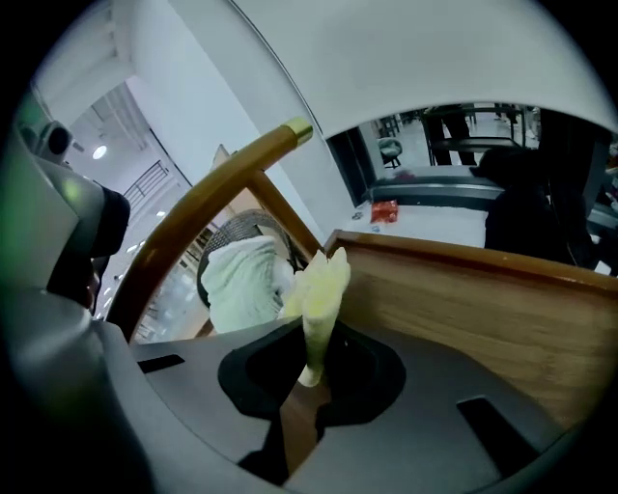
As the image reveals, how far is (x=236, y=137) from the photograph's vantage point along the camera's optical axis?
0.423 m

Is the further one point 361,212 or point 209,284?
point 361,212

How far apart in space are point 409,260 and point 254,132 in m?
0.495

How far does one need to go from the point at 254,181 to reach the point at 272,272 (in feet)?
1.376

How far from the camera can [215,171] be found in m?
0.088

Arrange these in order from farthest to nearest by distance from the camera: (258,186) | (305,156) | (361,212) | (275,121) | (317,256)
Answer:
(361,212), (305,156), (275,121), (317,256), (258,186)

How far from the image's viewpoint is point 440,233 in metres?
0.387

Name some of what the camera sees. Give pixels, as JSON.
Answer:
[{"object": "yellow cloth", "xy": [323, 285]}]

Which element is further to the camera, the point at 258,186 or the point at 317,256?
the point at 317,256

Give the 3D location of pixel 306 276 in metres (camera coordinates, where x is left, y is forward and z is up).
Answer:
(0.007, 0.123, -0.026)

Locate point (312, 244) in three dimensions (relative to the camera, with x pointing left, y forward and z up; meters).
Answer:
(0.002, 0.159, 0.002)

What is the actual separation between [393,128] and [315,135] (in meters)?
4.580

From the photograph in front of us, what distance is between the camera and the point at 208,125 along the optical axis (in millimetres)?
458

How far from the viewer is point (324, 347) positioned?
0.089 m

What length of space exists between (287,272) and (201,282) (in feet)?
1.353

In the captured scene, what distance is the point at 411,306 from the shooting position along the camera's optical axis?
0.092 meters

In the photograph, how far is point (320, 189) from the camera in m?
0.532

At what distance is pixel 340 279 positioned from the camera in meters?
0.103
